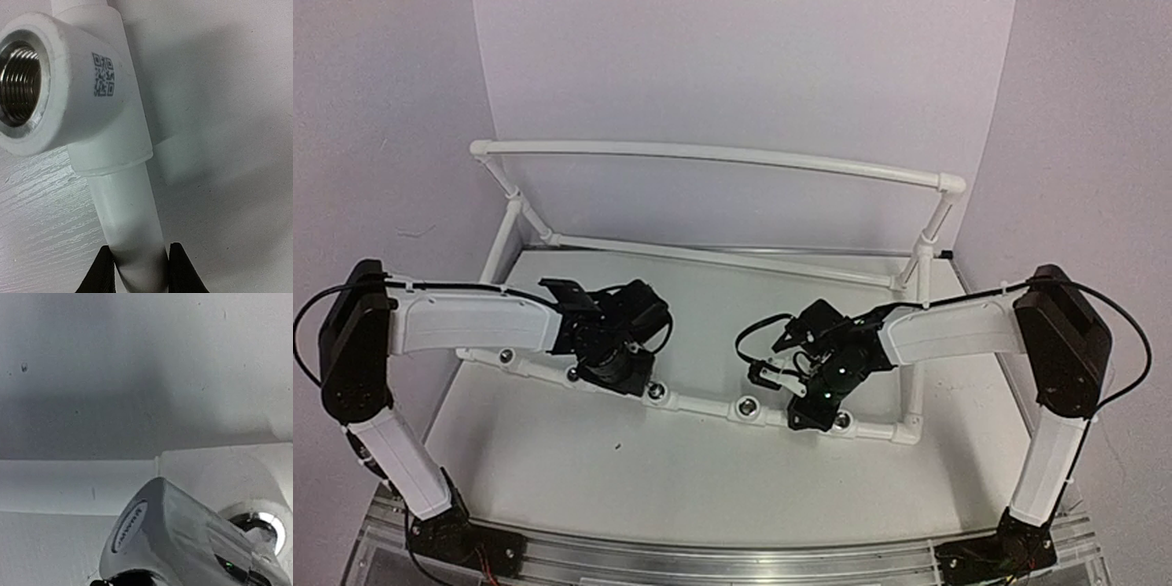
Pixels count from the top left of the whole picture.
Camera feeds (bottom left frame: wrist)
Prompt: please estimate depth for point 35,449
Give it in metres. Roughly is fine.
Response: That's 0.18 metres.

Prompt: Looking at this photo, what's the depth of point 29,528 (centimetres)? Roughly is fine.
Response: Close to 18 centimetres.

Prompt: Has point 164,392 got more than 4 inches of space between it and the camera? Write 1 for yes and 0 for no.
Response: 1

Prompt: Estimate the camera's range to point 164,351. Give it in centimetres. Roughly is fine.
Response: I'd estimate 17 centimetres.

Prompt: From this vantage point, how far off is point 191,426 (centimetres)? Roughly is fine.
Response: Estimated at 17 centimetres.

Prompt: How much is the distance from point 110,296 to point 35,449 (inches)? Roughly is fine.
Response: I get 3 inches.

